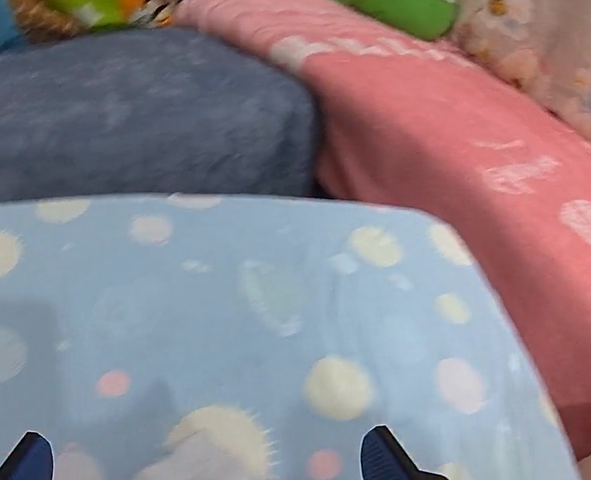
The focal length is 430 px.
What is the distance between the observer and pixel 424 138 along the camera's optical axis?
54.6 cm

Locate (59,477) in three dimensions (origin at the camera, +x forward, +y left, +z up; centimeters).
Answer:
(18.0, 12.3, -12.6)

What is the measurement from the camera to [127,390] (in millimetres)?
231

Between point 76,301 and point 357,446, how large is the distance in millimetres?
212

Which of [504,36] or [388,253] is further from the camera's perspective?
[504,36]

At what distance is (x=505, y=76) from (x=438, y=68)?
1.233ft

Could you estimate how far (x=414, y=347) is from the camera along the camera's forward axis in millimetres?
319

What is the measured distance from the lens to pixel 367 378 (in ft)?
0.934

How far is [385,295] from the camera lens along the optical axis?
35.2cm

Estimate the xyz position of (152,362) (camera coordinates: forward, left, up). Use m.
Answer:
(0.250, 0.088, -0.076)

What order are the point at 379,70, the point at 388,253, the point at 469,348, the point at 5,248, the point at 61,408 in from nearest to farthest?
the point at 61,408 → the point at 5,248 → the point at 469,348 → the point at 388,253 → the point at 379,70

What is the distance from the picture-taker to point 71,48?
2.164 feet

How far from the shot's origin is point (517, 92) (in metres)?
0.988

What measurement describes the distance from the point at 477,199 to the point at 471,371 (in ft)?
0.817

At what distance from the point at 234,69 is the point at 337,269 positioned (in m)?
0.462

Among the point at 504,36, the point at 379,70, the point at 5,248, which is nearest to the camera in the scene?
the point at 5,248

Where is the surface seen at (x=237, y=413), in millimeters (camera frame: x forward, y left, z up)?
(239, 32, -103)

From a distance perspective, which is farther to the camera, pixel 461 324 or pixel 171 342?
pixel 461 324

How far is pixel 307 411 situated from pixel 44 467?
190 mm

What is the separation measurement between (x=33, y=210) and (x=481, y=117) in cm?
67.1

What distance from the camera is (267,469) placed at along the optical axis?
21.8 centimetres

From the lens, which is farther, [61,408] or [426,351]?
[426,351]

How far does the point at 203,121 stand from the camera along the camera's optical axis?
1.856 ft
